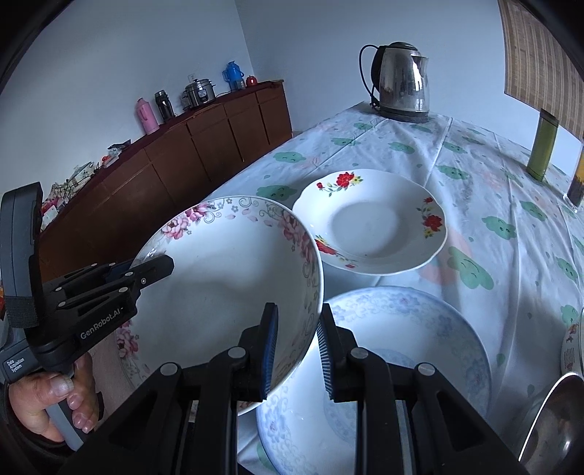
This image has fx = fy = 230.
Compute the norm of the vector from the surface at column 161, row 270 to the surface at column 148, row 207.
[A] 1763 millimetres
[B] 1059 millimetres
[A]
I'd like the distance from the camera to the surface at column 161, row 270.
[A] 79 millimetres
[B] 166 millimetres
[B]
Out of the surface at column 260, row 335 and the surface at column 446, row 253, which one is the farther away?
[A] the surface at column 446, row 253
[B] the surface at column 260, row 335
[A]
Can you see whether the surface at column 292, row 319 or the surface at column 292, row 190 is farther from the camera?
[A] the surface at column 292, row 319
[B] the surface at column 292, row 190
[B]
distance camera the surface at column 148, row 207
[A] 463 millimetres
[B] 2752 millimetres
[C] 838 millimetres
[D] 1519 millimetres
[D]
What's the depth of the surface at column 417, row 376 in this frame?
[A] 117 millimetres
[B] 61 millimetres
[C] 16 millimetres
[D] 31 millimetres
[B]
